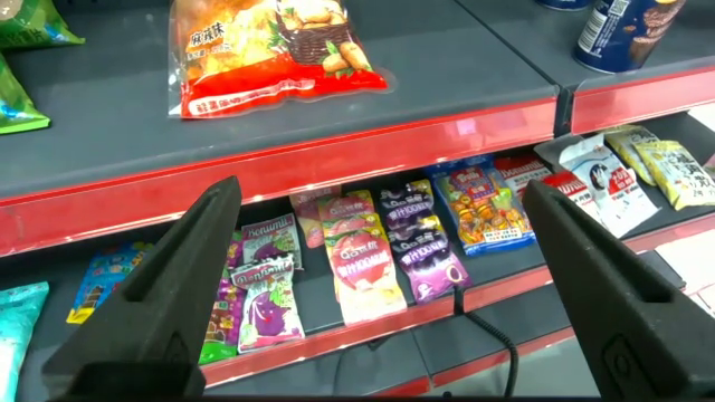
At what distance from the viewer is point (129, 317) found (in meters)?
0.074

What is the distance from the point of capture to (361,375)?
0.957 m

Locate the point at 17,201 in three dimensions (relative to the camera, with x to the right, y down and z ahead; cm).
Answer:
(-24.0, -0.7, 26.3)

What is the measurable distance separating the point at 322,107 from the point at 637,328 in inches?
10.93

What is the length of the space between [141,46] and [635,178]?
948 mm

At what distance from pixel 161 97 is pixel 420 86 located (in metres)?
0.236

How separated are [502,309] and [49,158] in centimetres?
107.7

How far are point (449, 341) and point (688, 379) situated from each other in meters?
1.021

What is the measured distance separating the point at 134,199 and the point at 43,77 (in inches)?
7.72

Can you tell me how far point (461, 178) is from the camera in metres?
0.788

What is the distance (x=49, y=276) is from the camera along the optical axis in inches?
27.17

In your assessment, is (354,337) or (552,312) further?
(552,312)

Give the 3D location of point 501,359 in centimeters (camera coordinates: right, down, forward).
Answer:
(40.4, 41.3, 102.5)

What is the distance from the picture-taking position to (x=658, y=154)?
2.873 feet

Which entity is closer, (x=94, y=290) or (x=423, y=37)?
(x=423, y=37)

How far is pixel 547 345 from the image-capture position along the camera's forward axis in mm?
1056

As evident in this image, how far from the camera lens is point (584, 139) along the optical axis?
84.3cm

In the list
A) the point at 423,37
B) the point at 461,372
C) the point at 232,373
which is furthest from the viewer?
the point at 461,372

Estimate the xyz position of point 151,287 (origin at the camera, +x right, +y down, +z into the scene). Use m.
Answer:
(-0.046, 0.017, 0.082)

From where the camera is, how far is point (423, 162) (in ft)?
1.078

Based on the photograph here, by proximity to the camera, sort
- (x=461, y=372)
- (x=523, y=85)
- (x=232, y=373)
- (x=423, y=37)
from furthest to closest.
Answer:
(x=461, y=372), (x=232, y=373), (x=423, y=37), (x=523, y=85)

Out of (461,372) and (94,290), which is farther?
(461,372)

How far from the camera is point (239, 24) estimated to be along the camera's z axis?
295 mm
